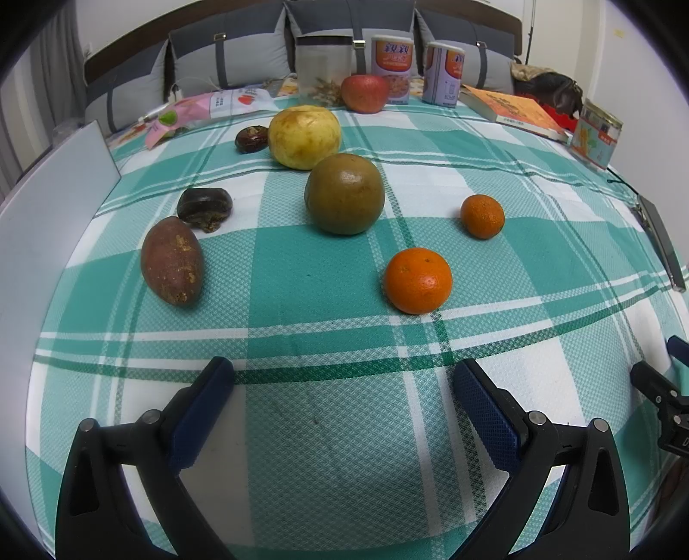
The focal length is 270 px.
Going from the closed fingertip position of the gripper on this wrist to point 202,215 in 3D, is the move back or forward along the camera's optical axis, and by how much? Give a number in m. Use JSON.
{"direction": "forward", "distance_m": 0.025}

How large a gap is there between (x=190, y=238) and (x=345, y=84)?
30.1cm

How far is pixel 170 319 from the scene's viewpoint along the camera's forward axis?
0.126m

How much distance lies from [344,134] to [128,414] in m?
0.305

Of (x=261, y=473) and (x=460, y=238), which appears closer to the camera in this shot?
(x=261, y=473)

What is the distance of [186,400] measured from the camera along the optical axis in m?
0.072

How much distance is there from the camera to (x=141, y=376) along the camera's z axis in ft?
0.346

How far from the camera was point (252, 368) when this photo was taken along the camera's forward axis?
112mm

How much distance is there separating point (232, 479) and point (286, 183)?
0.198 meters

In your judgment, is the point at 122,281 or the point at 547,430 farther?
the point at 122,281

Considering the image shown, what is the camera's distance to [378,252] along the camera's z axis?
15.1 centimetres

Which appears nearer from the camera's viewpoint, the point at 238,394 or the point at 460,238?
the point at 238,394

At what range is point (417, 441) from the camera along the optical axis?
9.1 cm

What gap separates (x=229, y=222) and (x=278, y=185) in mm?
50

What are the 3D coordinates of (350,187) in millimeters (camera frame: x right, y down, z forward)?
(5, -51, 132)

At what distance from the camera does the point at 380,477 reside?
0.083 m

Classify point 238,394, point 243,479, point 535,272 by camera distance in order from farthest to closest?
1. point 535,272
2. point 238,394
3. point 243,479

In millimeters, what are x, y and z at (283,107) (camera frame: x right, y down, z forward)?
(-87, -272, 335)

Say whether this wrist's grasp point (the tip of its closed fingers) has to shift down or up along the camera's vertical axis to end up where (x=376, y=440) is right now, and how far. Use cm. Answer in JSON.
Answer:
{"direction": "down", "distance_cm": 2.7}

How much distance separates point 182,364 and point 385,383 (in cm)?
9.7

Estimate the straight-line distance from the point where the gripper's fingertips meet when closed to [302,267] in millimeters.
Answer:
51

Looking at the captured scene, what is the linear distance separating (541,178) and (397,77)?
25.2 cm

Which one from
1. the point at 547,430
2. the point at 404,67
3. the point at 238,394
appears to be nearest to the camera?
the point at 547,430

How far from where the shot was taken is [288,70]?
2.811ft

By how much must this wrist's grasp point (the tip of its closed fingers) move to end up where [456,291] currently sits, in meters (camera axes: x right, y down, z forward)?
(0.063, -0.031, 0.004)

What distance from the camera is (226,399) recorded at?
3.84 inches

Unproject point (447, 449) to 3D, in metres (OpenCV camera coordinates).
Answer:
(0.044, 0.068, 0.088)
